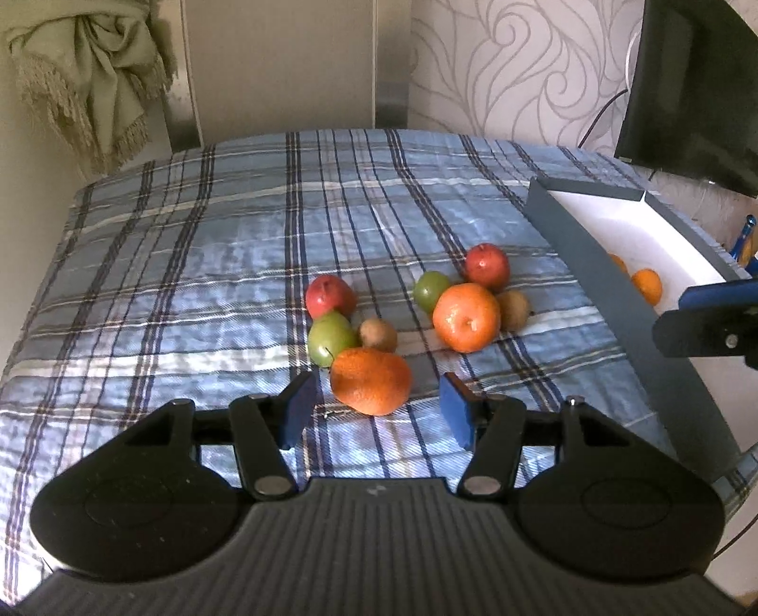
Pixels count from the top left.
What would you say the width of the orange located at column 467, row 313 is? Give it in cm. 3.8
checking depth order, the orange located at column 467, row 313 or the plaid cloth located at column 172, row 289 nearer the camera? orange
